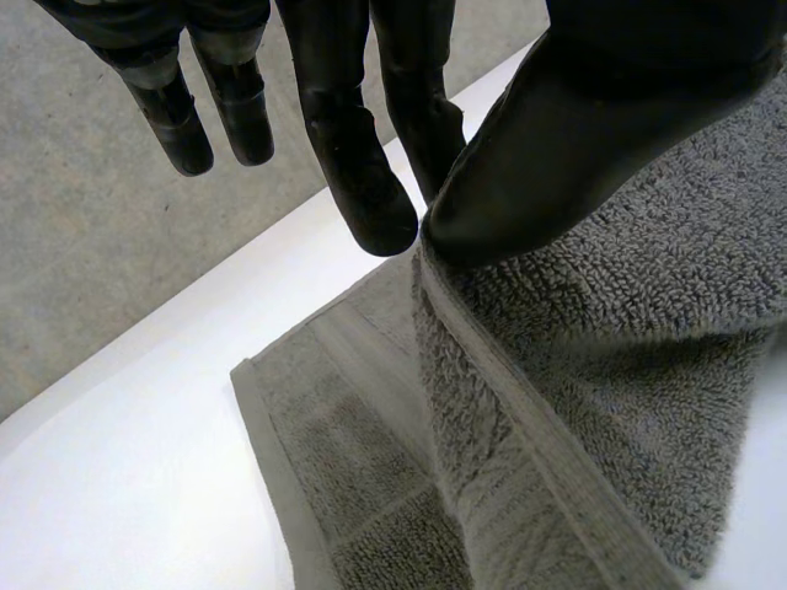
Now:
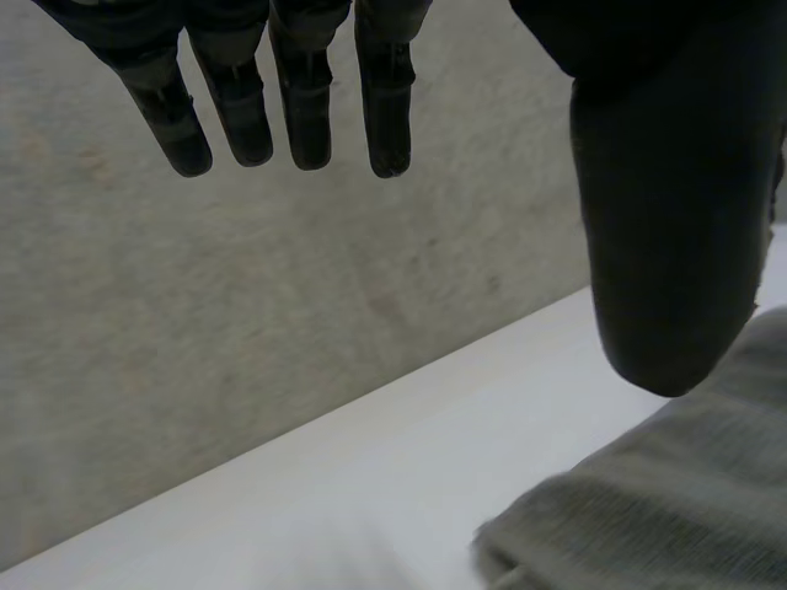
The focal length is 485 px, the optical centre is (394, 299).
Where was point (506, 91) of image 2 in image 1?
out of view
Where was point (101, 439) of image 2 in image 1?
[60, 284]
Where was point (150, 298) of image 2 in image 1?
[56, 133]
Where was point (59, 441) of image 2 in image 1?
[19, 293]
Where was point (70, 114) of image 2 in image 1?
out of view
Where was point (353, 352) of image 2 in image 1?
[286, 160]
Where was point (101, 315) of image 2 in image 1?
[9, 160]
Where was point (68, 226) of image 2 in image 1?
out of view
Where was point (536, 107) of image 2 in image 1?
out of view
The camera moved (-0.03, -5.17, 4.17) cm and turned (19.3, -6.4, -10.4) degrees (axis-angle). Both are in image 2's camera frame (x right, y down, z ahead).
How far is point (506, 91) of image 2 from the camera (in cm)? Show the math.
Same point in image 1: out of view, so can't triangulate
Estimated depth ≈ 77.0 cm
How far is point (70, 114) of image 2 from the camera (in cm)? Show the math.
Same point in image 1: out of view, so can't triangulate
Estimated depth ≈ 56.5 cm
